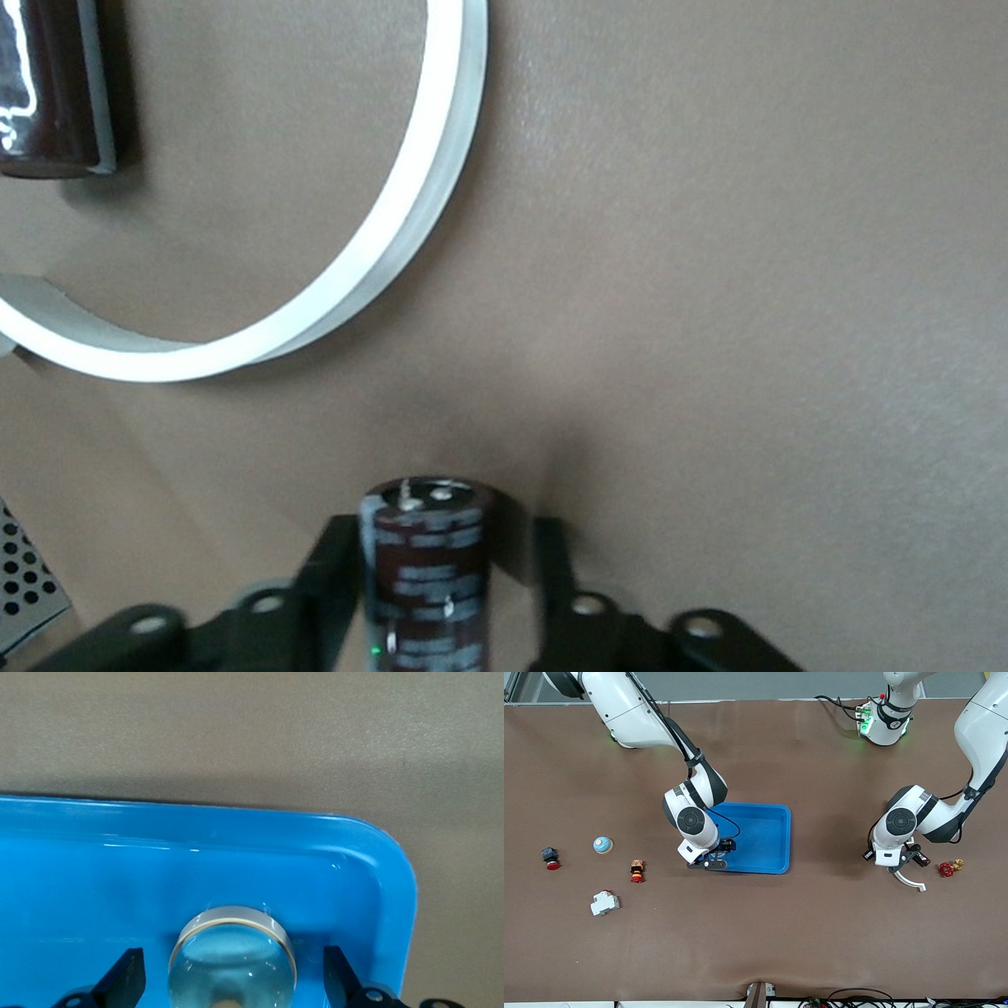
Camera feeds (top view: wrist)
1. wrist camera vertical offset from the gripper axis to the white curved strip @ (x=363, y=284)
up: 0.074 meters
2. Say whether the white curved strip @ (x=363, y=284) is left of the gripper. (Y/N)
Y
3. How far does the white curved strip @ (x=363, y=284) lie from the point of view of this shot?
approx. 0.140 meters
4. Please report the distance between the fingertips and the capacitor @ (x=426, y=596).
approx. 0.030 meters
